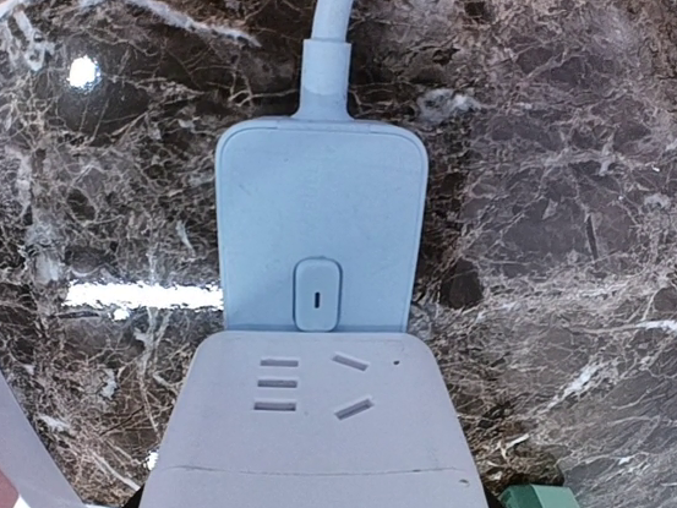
**Verify: the surface at <538, 430> has smaller depth from the camera than the surface at <69, 157>.**
no

**Figure out the depth difference between the surface at <562, 278> and the closer surface at <228, 382>**
0.051 m

**I need to know which is nearer the camera, the surface at <54, 239> or the surface at <437, 436>.**
the surface at <437, 436>

**What's the depth of the surface at <607, 506> in this frame?**
0.202 m

